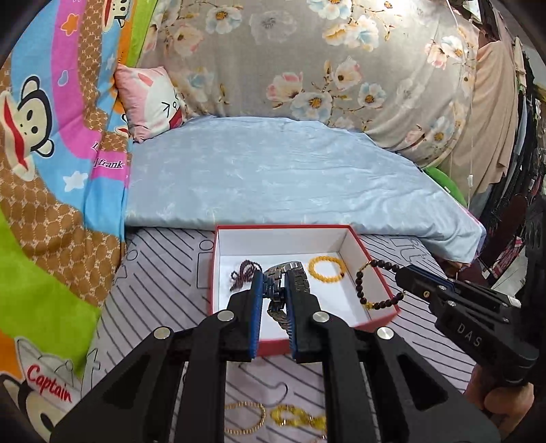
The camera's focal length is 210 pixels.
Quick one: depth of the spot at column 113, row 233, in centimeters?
about 31.0 centimeters
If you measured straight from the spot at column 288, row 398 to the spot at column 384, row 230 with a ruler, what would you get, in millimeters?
about 393 millimeters
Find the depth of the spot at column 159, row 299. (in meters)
about 0.255 meters
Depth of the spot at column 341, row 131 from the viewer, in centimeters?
about 104.4 centimeters
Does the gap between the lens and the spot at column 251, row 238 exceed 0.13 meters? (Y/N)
Y
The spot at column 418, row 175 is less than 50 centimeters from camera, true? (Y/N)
N
